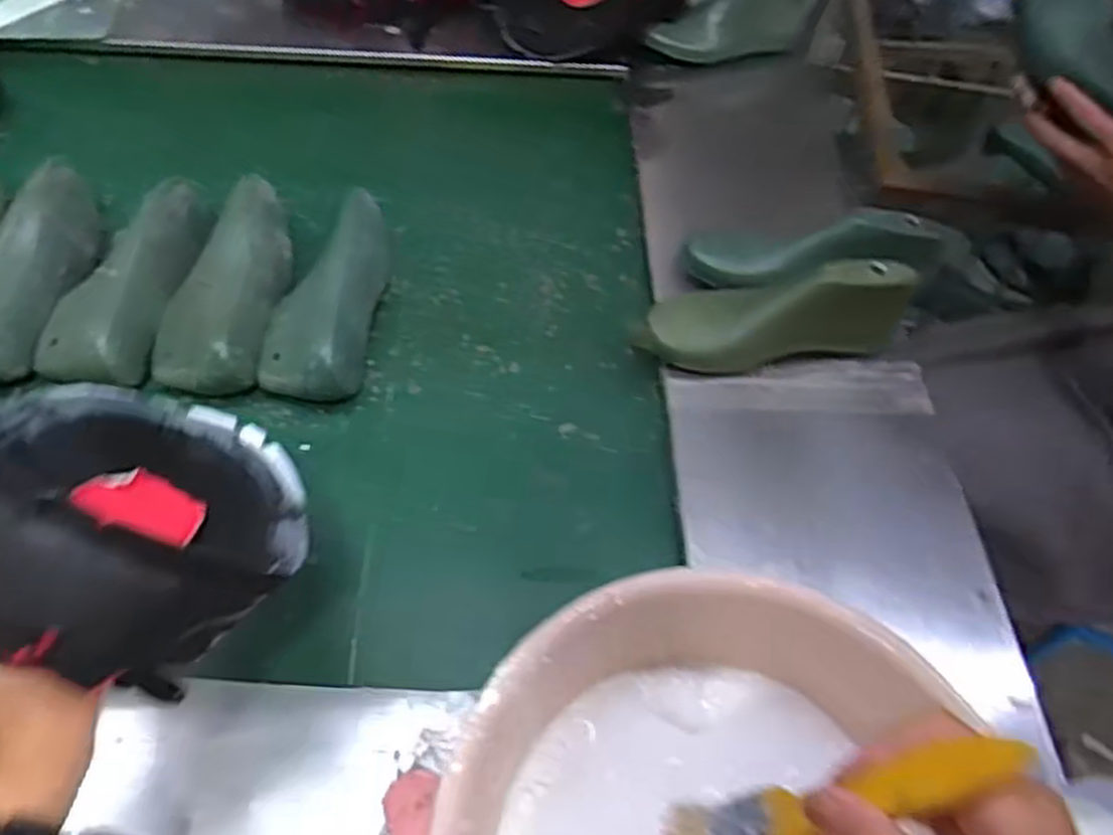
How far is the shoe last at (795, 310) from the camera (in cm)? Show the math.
Endpoints: (635, 339), (911, 299)
Actual span ≈ 24.8 cm
Span in the image = sqrt((911 - 635)^2 + (339 - 299)^2) = 279 px
Focal length ≈ 780 px
Distance from the camera = focal length * actual span / span in the image = 780 * 24.8 / 279 = 69.3 cm
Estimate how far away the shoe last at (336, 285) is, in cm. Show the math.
Endpoints: (356, 187), (303, 400)
Actual span ≈ 20.2 cm
Span in the image = sqrt((356 - 303)^2 + (400 - 187)^2) = 219 px
Distance from the camera = focal length * actual span / span in the image = 780 * 20.2 / 219 = 71.9 cm
